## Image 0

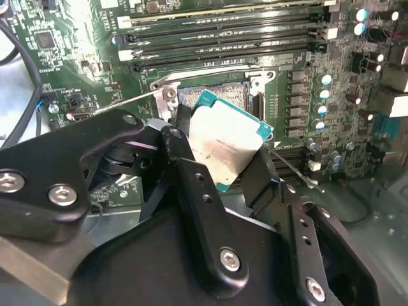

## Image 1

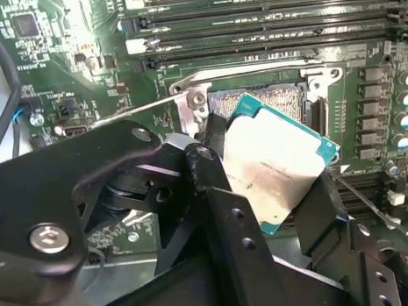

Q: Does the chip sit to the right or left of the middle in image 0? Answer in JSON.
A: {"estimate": "left"}
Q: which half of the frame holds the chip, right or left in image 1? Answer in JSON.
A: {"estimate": "left"}
